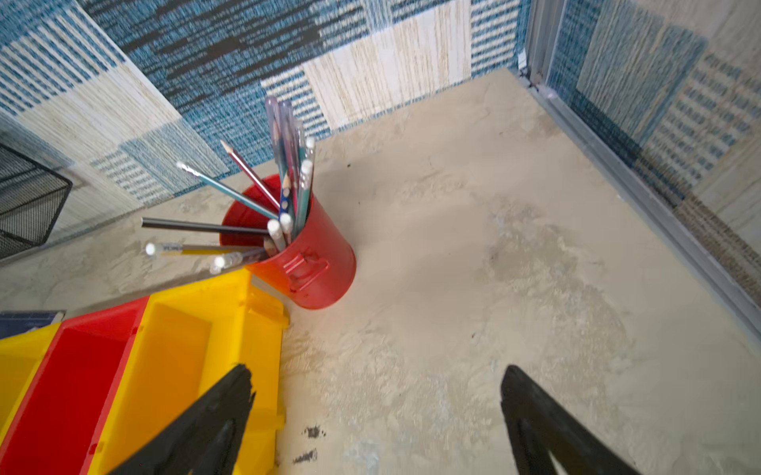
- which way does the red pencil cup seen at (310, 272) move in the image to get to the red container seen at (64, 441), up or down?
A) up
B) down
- B) down
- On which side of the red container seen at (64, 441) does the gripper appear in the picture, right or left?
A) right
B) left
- A) right
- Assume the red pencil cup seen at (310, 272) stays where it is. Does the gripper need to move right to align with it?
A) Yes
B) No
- B) No
